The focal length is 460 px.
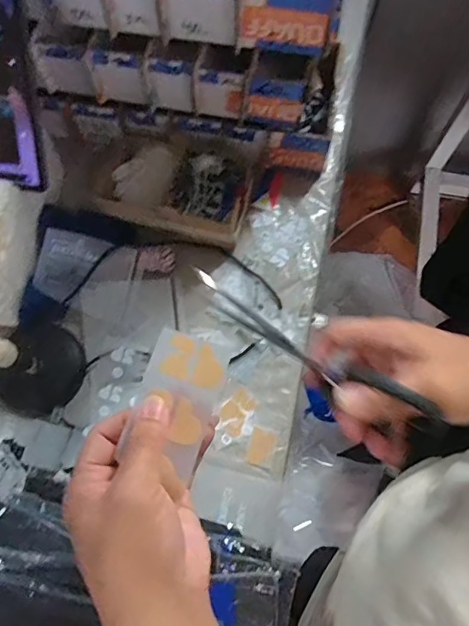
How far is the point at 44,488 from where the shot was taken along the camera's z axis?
1.655 ft

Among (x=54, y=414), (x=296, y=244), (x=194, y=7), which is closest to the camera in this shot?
(x=194, y=7)

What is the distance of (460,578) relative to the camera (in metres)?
0.297

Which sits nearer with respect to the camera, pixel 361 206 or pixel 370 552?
pixel 370 552

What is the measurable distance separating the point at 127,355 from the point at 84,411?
0.265 feet

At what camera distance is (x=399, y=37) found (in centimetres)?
112.5

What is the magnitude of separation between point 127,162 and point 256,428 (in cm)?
38.3

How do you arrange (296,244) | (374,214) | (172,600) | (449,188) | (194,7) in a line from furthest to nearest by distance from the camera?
(374,214)
(449,188)
(296,244)
(194,7)
(172,600)

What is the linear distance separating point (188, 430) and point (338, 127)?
52.1cm

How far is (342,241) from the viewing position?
4.905 feet

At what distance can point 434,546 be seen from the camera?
347 mm

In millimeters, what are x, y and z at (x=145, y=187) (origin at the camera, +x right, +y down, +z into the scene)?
(-113, -160, 590)

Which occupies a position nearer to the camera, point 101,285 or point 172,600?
point 172,600

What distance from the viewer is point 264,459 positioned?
0.521 m

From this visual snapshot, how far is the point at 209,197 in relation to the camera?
60.1 cm

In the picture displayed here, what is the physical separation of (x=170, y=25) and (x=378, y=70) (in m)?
0.980

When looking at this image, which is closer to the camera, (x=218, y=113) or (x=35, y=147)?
(x=35, y=147)

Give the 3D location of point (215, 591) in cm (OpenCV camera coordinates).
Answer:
(-1.4, 19.7, 32.7)

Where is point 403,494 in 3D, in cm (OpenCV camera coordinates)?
(18.1, 19.5, 49.4)

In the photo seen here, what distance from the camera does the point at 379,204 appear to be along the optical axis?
149.6 cm

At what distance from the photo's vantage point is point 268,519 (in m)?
0.507

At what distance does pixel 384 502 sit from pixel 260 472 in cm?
14.2

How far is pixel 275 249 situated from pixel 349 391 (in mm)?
350
